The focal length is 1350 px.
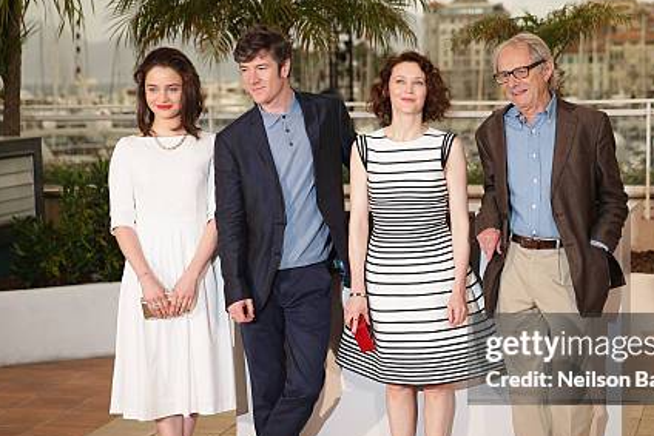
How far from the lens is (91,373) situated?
23.7 feet

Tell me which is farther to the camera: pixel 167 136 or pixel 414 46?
pixel 414 46

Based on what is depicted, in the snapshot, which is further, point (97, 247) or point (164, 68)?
point (97, 247)

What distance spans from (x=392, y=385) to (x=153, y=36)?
168 inches

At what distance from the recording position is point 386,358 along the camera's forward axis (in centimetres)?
438

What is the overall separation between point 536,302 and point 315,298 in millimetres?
740

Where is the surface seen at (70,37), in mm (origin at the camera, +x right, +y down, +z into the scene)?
(-1911, -1343, 10166)

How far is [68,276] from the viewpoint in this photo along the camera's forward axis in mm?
7914

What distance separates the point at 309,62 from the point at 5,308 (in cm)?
351

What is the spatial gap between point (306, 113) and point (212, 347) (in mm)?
846

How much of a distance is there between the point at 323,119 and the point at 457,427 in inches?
46.2

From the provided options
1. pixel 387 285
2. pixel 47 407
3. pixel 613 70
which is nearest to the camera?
pixel 387 285

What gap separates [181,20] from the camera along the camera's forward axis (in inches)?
321

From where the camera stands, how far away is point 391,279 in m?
4.32

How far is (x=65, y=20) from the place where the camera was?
936 centimetres

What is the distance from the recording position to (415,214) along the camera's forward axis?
426cm

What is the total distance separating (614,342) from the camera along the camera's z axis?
4.43 meters

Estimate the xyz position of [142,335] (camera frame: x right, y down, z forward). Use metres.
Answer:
(-0.61, 0.39, 4.51)

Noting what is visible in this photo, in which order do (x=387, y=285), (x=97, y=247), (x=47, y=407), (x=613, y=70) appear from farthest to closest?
(x=613, y=70)
(x=97, y=247)
(x=47, y=407)
(x=387, y=285)

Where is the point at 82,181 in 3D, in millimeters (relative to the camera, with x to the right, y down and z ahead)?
(-1507, -227, 8391)

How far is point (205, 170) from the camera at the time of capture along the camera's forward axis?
4519mm

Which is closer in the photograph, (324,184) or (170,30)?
(324,184)

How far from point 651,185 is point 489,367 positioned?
14.8 ft
